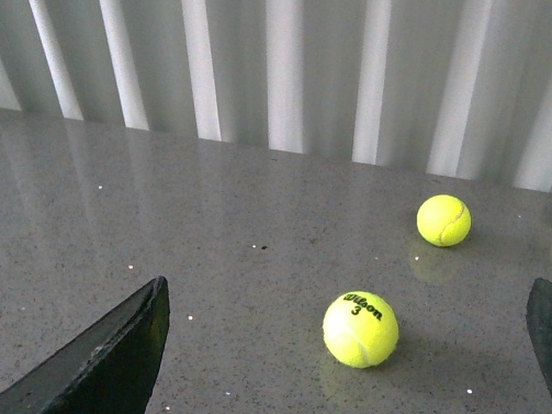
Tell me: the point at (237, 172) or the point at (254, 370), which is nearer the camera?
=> point at (254, 370)
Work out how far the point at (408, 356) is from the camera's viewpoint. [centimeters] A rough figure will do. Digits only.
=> 41
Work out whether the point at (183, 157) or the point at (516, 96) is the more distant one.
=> point at (183, 157)
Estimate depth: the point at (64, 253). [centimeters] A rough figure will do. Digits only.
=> 54
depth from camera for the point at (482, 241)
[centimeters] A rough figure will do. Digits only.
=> 57
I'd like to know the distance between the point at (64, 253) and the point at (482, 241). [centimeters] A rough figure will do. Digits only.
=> 53
